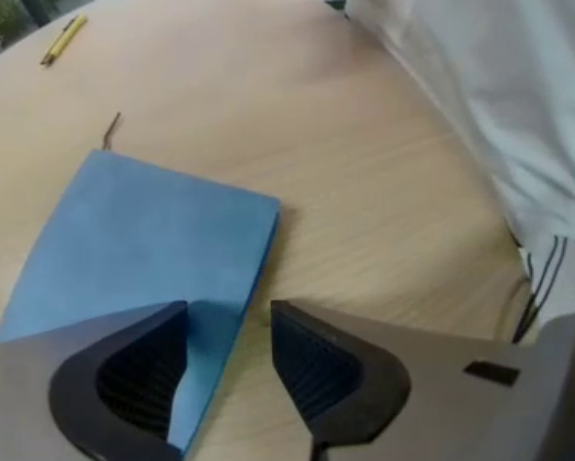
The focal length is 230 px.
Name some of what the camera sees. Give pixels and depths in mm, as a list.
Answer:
- notebook [147,248]: 103 mm

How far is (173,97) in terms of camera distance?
0.494ft

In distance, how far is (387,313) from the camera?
124 millimetres

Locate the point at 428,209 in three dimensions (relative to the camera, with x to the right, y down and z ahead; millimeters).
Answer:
(92, -11, 146)

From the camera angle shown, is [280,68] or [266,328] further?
[280,68]

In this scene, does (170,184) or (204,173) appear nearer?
(170,184)

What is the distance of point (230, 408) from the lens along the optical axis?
0.328 ft

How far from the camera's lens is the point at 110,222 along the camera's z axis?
104mm

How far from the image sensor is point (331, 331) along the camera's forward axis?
3.10 inches

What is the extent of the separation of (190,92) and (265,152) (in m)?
0.088

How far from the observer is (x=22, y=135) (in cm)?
12.0

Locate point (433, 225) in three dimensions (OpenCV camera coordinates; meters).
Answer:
(0.093, -0.001, 0.143)

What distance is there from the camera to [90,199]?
102mm

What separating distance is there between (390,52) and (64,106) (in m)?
0.343

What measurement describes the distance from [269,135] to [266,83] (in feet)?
0.187

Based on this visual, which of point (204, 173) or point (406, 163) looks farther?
point (406, 163)

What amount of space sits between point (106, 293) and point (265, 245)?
85 mm

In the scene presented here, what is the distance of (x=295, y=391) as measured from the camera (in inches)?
3.62
